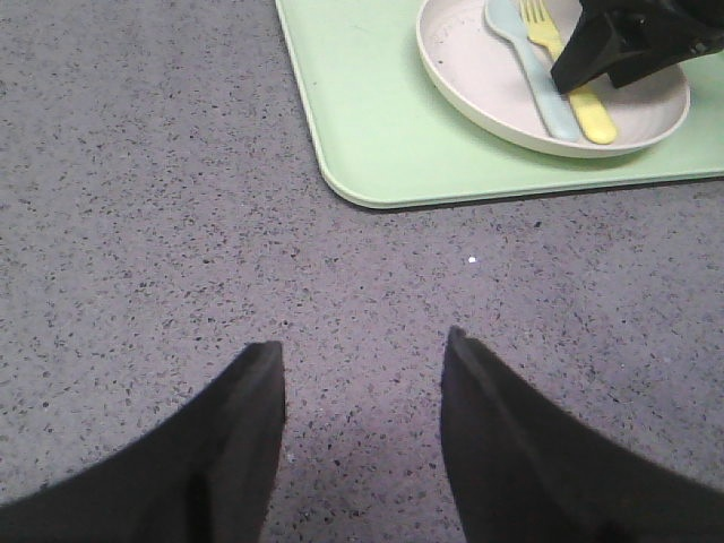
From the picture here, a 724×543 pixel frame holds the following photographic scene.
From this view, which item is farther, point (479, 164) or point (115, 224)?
point (479, 164)

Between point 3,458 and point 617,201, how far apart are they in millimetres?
348

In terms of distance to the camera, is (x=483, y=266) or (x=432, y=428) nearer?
(x=432, y=428)

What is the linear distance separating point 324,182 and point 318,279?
6.8cm

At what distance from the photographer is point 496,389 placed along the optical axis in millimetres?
92

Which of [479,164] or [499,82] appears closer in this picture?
[479,164]

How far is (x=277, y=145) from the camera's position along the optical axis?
1.112ft

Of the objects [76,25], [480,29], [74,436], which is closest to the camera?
[74,436]

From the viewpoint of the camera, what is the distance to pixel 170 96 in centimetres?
35.0

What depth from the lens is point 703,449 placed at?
0.263 meters

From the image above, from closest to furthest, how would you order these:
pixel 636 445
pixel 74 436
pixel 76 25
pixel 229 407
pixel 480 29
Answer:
pixel 229 407 < pixel 74 436 < pixel 636 445 < pixel 76 25 < pixel 480 29

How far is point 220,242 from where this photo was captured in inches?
11.47

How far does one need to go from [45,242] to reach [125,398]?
9.4cm

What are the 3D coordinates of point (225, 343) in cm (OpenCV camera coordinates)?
(-6.4, 4.5, 26.0)

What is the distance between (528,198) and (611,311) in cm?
8.4

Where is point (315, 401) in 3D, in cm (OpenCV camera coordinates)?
(-2.2, 7.0, 25.1)

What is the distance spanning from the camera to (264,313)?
0.271 metres

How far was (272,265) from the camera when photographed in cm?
28.8

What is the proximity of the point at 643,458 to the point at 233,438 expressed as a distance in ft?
0.185

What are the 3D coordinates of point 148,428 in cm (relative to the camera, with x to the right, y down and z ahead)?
(-9.0, 7.6, 23.4)

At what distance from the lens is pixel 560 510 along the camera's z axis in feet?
0.215

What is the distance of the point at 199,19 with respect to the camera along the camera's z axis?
401mm

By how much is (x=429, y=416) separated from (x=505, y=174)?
0.546 ft
